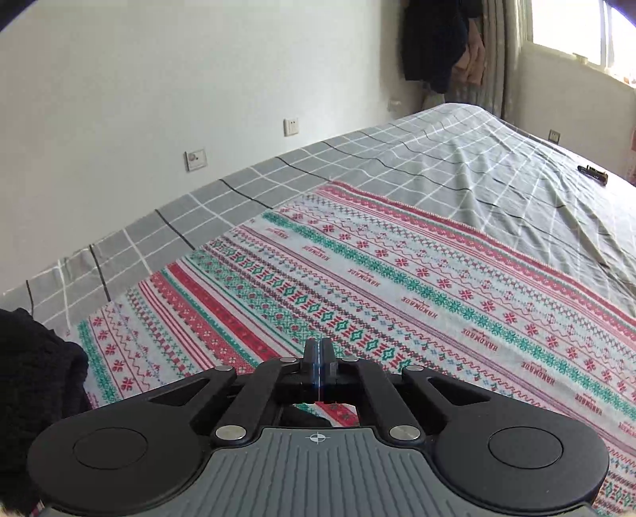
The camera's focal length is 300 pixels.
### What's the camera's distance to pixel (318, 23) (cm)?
The depth is 107.1 cm.

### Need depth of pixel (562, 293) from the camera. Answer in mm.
I'd estimate 271 mm.

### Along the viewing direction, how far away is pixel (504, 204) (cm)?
I'd estimate 43.2 cm.

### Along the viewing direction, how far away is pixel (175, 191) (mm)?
About 1041 mm.

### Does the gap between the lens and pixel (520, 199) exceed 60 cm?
no

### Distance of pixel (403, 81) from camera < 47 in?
no

